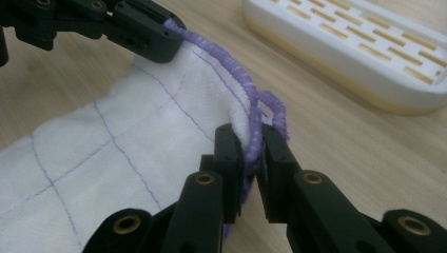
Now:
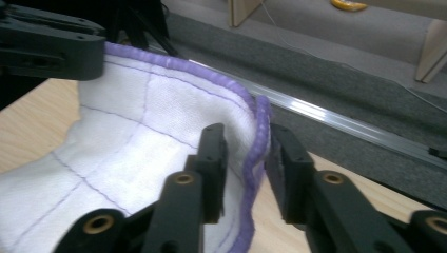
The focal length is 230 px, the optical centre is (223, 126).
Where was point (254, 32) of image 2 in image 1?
out of view
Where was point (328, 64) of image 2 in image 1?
out of view
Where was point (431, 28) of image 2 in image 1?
out of view
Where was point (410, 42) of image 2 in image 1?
out of view
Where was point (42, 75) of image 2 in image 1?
moved
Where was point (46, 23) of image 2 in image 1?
moved
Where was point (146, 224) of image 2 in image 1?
on the gripper
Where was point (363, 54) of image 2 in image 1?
out of view
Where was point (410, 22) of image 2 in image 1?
out of view
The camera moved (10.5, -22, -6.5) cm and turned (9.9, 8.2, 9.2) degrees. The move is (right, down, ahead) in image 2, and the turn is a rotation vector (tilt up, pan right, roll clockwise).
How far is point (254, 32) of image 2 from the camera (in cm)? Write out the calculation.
In image 1: out of view, so can't triangulate
Depth by eye ≈ 157.1 cm
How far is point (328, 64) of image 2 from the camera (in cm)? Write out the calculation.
In image 1: out of view, so can't triangulate
Depth by eye ≈ 135.0 cm
